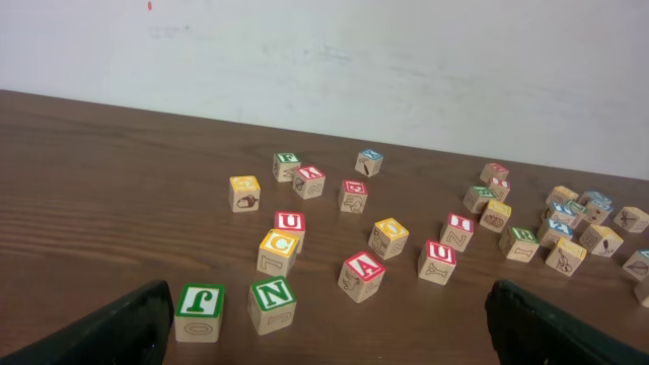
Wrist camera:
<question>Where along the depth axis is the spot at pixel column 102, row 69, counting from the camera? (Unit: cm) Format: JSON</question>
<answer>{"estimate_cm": 54.2}</answer>
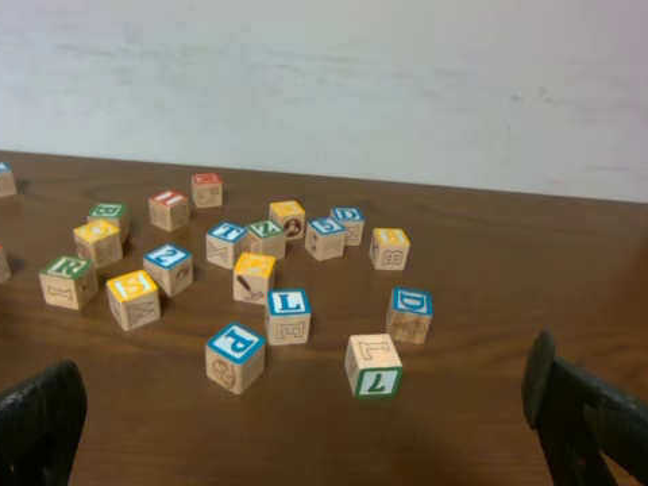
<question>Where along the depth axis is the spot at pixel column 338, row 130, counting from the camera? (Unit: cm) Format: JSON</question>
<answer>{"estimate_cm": 59.2}</answer>
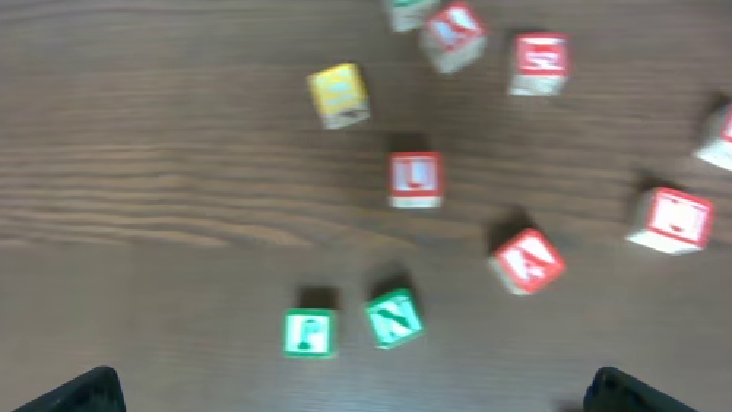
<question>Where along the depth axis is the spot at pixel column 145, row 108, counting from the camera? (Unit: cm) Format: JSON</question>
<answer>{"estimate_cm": 37.1}</answer>
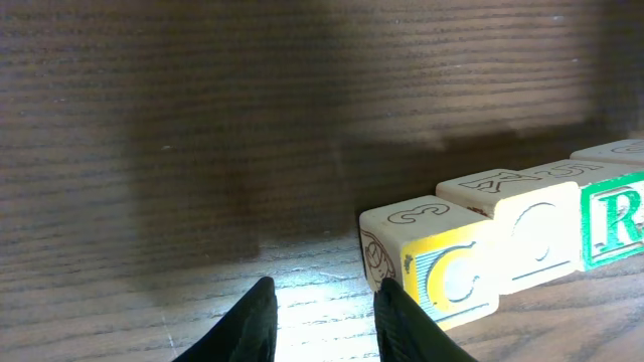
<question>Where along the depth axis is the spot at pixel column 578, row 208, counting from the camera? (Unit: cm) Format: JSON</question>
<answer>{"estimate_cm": 9.8}</answer>
